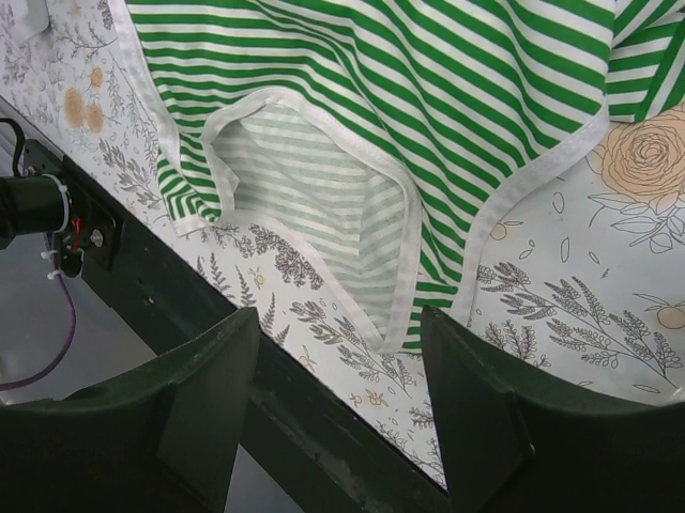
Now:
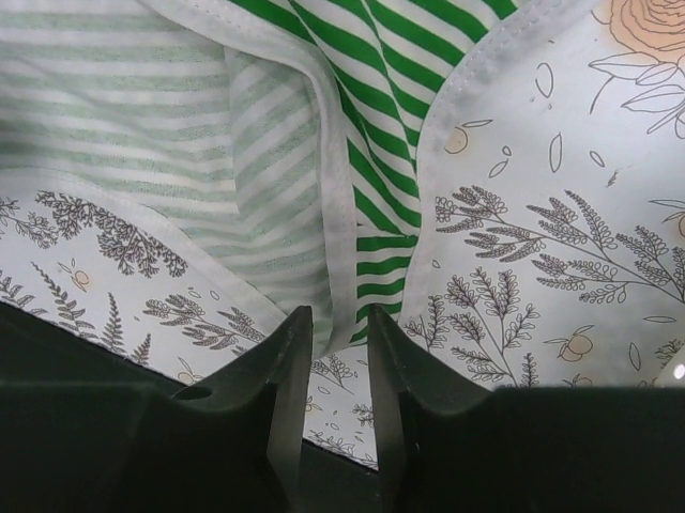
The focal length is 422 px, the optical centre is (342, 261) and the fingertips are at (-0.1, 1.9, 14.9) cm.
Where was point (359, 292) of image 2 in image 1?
[412, 316]
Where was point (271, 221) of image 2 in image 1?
[374, 264]
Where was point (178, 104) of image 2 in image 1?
[338, 188]
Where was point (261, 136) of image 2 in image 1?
[376, 212]
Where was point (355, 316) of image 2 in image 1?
[407, 331]
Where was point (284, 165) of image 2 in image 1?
[385, 231]
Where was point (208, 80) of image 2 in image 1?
[356, 178]
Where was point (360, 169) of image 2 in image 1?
[427, 240]
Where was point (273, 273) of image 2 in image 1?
[369, 295]
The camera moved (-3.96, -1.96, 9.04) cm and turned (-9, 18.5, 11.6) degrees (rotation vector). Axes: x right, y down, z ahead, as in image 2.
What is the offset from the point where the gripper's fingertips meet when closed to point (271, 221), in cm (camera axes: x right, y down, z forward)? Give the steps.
Match in image 1: (374, 264)
Lens distortion: small
Corrected for the turn = (374, 264) rotated by (9, -18.5, -11.6) degrees = (229, 204)
Disparity in x = 229 − 271 = -42 px
Pixels from centre = 229 − 342 = -113 px
Depth = (focal length × move right − pixels from centre × move ahead) / disparity = (422 × (-3.96) − (-113) × 9.04) / (-42) = (-1671.12 − (-1021.52)) / (-42) = -649.6 / (-42) = 15.5 cm
Right of the camera = (x − centre x) × depth / focal length = (271 − 342) × 15.5 / 422 = -2.6 cm
Down from the camera = (y − centre y) × depth / focal length = (221 − 261) × 15.5 / 422 = -1.5 cm
From the fingertips = (right, down, depth) − fingertips = (-2.6, -1.5, 15.5) − (-0.1, 1.9, 14.9) = (-2.5, -3.4, 0.6) cm
Would closing now pinch that exact spot? no
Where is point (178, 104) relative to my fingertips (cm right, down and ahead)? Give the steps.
Match in image 1: (338, 188)
Lens distortion: small, but the shift is too small to rely on once the turn is undone
Depth ≈ 15.3 cm
Right of the camera = (x − centre x) × depth / focal length = (178 − 342) × 15.3 / 422 = -5.9 cm
Down from the camera = (y − centre y) × depth / focal length = (104 − 261) × 15.3 / 422 = -5.7 cm
From the fingertips = (right, down, depth) − fingertips = (-5.9, -5.7, 15.3) − (-0.1, 1.9, 14.9) = (-5.8, -7.6, 0.4) cm
Would closing now pinch that exact spot? no
